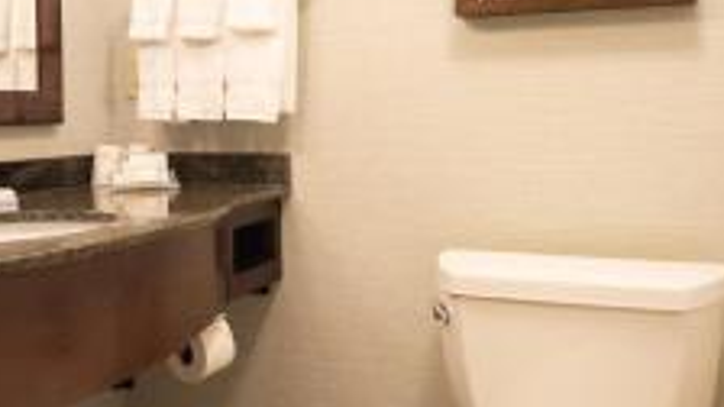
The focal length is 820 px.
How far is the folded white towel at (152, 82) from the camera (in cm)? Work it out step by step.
Opposite edges: (154, 42), (156, 121)
Physical size: about 18.5 cm
Size in pixels = sqrt((156 - 154)^2 + (121 - 42)^2) = 79 px
Depth = focal length * physical size / size in pixels = 820 * 18.5 / 79 = 192.0 cm
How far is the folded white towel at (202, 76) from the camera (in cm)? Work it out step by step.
Opposite edges: (199, 41), (199, 121)
Physical size: about 18.2 cm
Size in pixels = 121 - 41 = 80 px
Depth = focal length * physical size / size in pixels = 820 * 18.2 / 80 = 186.6 cm
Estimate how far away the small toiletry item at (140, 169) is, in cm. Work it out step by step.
Opposite edges: (111, 179), (174, 177)
Physical size: about 14.1 cm
Size in pixels = sqrt((174 - 111)^2 + (179 - 177)^2) = 63 px
Depth = focal length * physical size / size in pixels = 820 * 14.1 / 63 = 183.5 cm
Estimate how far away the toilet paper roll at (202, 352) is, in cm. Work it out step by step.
Opposite edges: (173, 375), (231, 323)
Physical size: about 15.6 cm
Size in pixels = sqrt((231 - 173)^2 + (375 - 323)^2) = 78 px
Depth = focal length * physical size / size in pixels = 820 * 15.6 / 78 = 164.0 cm
